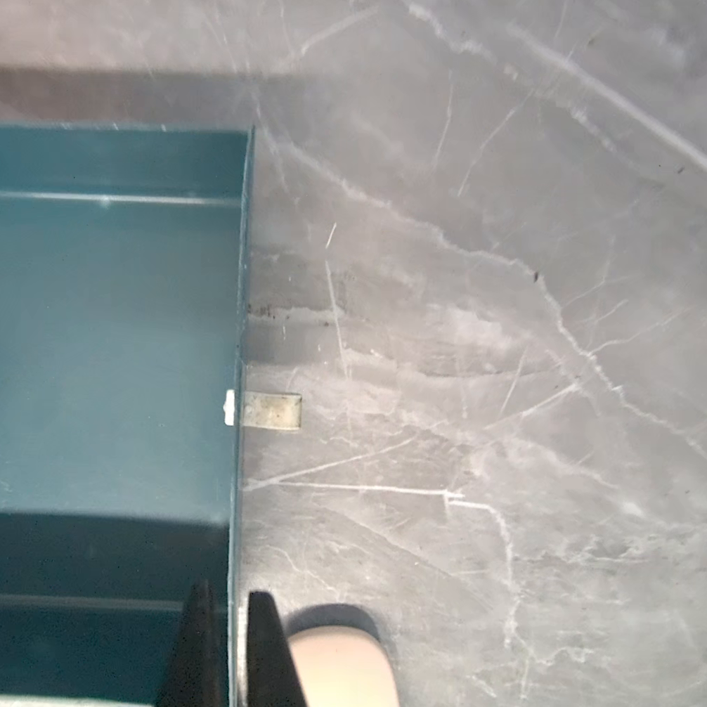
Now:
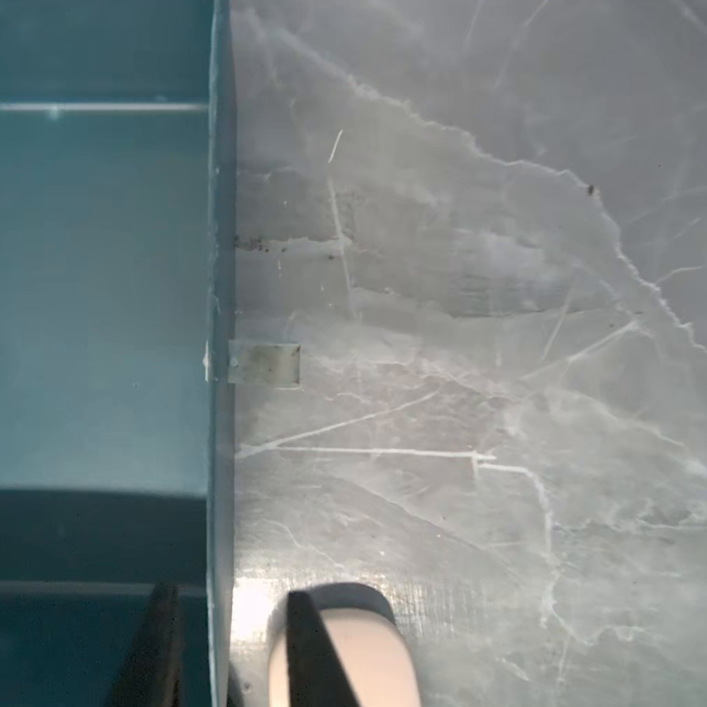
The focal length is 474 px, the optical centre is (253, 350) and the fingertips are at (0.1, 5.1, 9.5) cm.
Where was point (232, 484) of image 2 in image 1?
[241, 514]
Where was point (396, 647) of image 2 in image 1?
[380, 663]
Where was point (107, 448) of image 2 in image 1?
[133, 479]
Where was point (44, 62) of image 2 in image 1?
[104, 168]
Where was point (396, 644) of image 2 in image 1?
[380, 661]
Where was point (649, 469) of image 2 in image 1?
[592, 509]
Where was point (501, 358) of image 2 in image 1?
[466, 411]
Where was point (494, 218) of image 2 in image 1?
[459, 297]
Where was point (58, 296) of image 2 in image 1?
[98, 351]
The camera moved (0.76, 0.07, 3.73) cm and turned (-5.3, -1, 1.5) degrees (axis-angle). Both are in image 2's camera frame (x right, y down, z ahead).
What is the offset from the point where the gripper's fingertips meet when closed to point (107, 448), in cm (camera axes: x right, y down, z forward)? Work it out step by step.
Match in image 1: (133, 479)
Lens distortion: small
With the camera's turn undone = (133, 479) rotated by (5.3, 1, -1.5) degrees = (147, 435)
Disparity in x = 147 - 107 = 40 px
Pixels from centre = 147 - 253 = -106 px
Depth = (focal length * move right - pixels from centre * move ahead) / disparity = (474 * 0.76 - (-106) * 3.73) / 40 = (360.24 - (-395.38)) / 40 = 755.62 / 40 = 18.9 cm
Right of the camera ≈ -5.9 cm
Down from the camera ≈ 3.6 cm
Offset = (right, down, depth) - fingertips = (-5.9, 3.6, 18.9) - (0.1, 5.1, 9.5) = (-6.0, -1.5, 9.4) cm
Would the fingertips close on that exact spot? no
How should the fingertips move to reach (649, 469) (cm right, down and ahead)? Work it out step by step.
Match in image 1: (592, 509)
Lens distortion: small
With the camera's turn undone = (592, 509) rotated by (5.3, 1, -1.5) degrees = (599, 454)
Disparity in x = 599 - 649 = -50 px
Pixels from centre = 599 - 253 = 346 px
Depth = (focal length * move right - pixels from centre * move ahead) / disparity = (474 * 0.76 - 346 * 3.73) / (-50) = (360.24 - 1290.58) / (-50) = -930.34 / (-50) = 18.6 cm
Right of the camera ≈ 15.6 cm
Down from the camera ≈ 4.4 cm
Offset = (right, down, depth) - fingertips = (15.6, 4.4, 18.6) - (0.1, 5.1, 9.5) = (15.5, -0.7, 9.1) cm
Would the fingertips close on that exact spot? no
